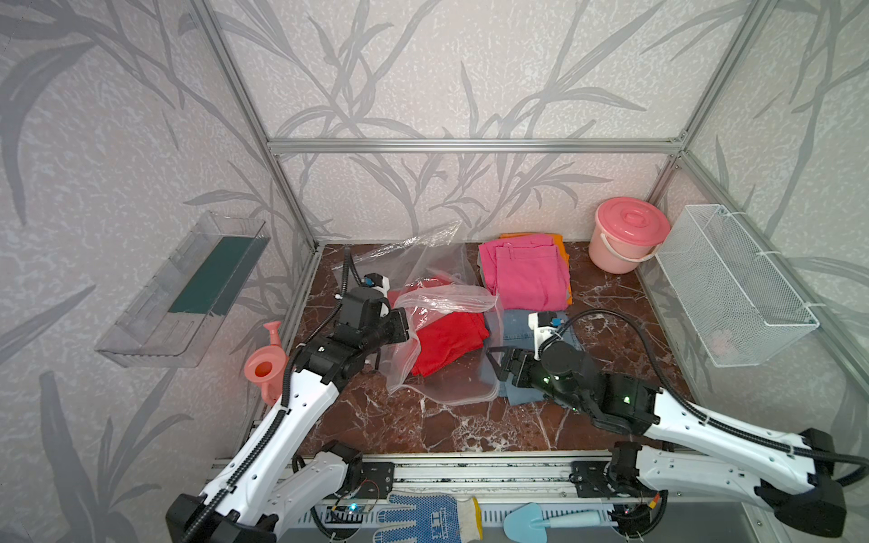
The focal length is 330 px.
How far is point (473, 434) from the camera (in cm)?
81.7
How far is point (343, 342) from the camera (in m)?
0.56
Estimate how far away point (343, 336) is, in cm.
55.5
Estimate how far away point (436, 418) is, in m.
0.84
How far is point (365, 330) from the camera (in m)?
0.57
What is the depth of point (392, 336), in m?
0.66
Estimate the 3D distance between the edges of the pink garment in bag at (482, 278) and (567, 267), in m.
0.27
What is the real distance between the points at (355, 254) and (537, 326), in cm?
78.8
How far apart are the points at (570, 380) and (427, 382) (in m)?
0.49
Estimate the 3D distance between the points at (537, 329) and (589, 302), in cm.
50.8
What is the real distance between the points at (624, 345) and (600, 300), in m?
0.16
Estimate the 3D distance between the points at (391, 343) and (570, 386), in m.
0.35
